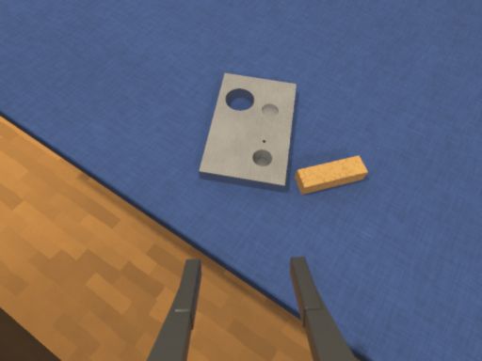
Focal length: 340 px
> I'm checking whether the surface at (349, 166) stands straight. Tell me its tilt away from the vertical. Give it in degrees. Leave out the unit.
90
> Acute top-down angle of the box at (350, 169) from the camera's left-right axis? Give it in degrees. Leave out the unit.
16
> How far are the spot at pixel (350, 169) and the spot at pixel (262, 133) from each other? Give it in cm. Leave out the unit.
12.6
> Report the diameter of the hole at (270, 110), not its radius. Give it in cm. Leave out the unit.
2.4
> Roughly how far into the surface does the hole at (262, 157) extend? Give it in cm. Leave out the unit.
1.8
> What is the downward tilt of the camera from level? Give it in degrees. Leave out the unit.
61
